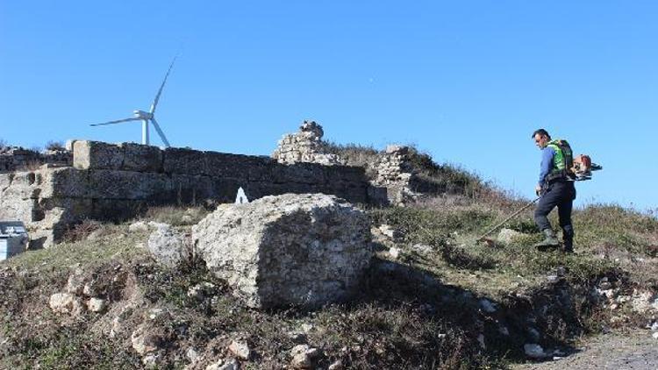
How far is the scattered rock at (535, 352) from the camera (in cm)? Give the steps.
Edge pixels: (524, 351), (547, 353)
Physical size ≈ 23.2 cm
Size in the image = √((547 - 524)² + (353 - 351)²) = 23 px
Focal length ≈ 710 px
Depth = focal length × physical size / size in the image = 710 × 23.2 / 23 = 716.2 cm
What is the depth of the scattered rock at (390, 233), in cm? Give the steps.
Edge pixels: (379, 226), (402, 238)
Physical size ≈ 36.7 cm
Size in the image = √((402 - 379)² + (238 - 226)²) = 26 px
Depth = focal length × physical size / size in the image = 710 × 36.7 / 26 = 1002.2 cm
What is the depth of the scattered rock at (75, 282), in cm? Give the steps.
Edge pixels: (78, 267), (78, 294)
Physical size ≈ 26.7 cm
Size in the image = 294 - 267 = 27 px
Depth = focal length × physical size / size in the image = 710 × 26.7 / 27 = 702.1 cm
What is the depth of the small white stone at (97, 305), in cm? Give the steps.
Edge pixels: (86, 304), (106, 304)
Physical size ≈ 19.2 cm
Size in the image = 106 - 86 = 20 px
Depth = focal length × physical size / size in the image = 710 × 19.2 / 20 = 681.6 cm
